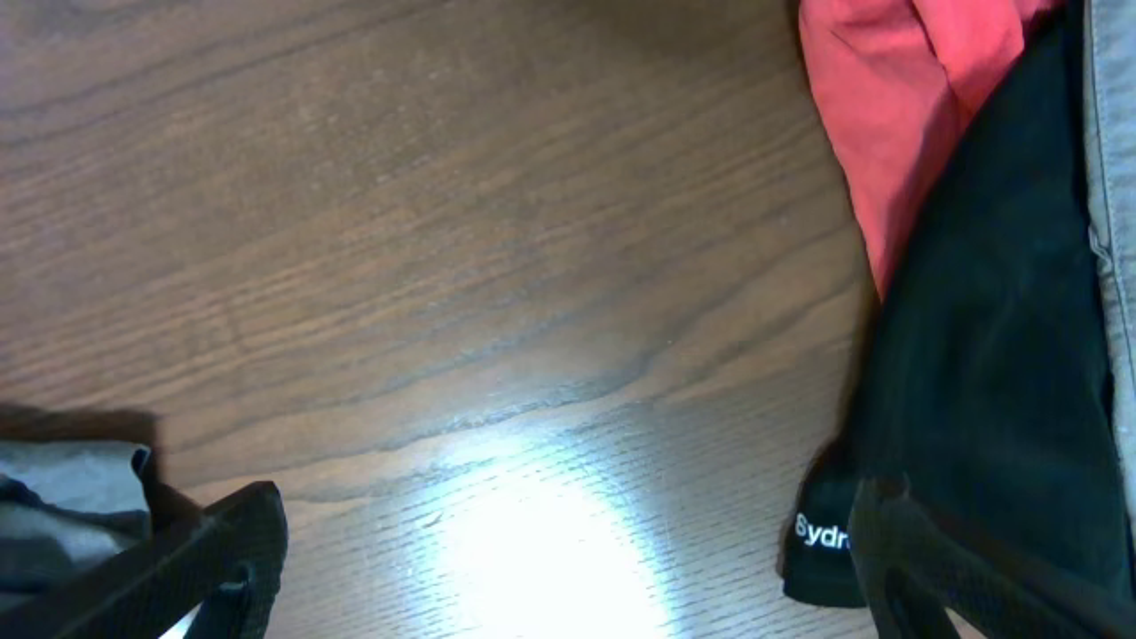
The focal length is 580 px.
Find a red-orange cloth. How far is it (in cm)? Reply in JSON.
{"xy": [909, 59], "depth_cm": 22.2}
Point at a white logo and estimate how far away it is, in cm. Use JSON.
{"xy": [829, 535], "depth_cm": 25.0}
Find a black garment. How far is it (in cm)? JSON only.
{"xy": [980, 402], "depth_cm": 23.2}
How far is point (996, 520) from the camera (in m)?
0.239
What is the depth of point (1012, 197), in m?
0.214
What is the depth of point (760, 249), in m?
0.244
